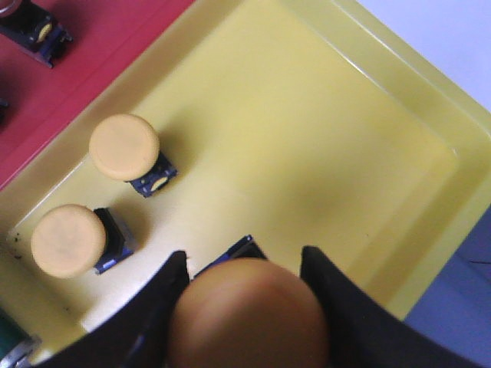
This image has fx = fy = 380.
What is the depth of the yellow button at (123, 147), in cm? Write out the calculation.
Physical span ≈ 3.8 cm
Edges: (94, 162), (155, 131)
Span in pixels = √((155 − 94)² + (162 − 131)²) = 68 px
Distance = focal length × physical span / span in pixels = 380 × 3.8 / 68 = 21.2 cm
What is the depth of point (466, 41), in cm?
31.7
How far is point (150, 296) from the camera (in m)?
0.085
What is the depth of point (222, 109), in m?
0.299
